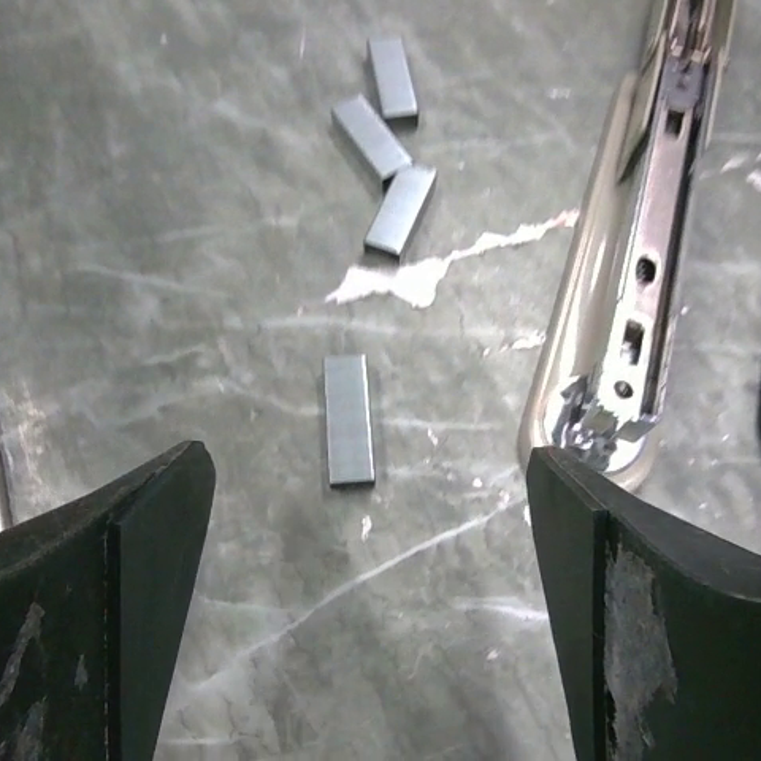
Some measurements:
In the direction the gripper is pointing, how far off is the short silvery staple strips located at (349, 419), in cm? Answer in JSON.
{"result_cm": 3.3}
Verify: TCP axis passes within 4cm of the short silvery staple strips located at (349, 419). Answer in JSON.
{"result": true}
